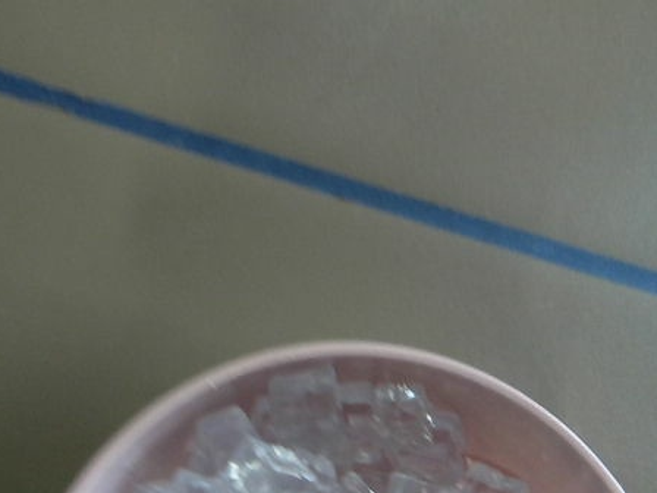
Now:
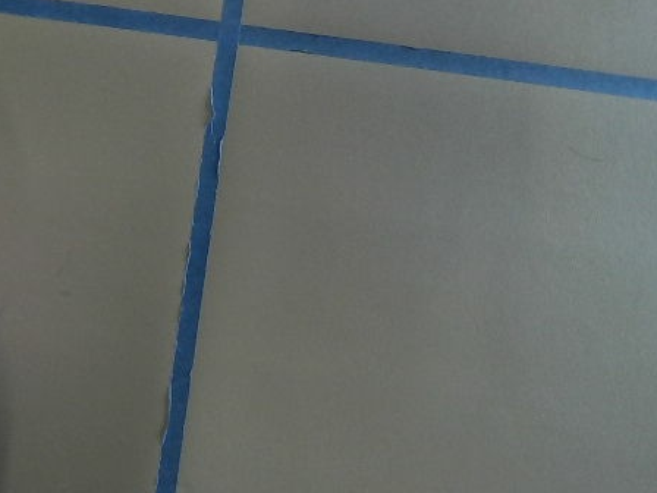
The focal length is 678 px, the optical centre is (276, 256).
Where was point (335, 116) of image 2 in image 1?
out of view
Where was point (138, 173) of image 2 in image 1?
out of view
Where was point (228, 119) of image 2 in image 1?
out of view
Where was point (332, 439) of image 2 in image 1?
out of view
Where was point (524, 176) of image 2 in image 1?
out of view
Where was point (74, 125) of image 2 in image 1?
[626, 404]
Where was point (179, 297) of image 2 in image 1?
out of view
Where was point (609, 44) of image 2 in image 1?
out of view
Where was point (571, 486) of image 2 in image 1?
out of view
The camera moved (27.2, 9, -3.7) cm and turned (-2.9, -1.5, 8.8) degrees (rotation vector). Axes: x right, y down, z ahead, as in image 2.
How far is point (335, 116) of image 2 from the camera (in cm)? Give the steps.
Same point in image 1: out of view, so can't triangulate
Estimated depth: about 33.8 cm
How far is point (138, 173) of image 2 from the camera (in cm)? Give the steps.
Same point in image 1: out of view, so can't triangulate
Estimated depth: about 33.8 cm
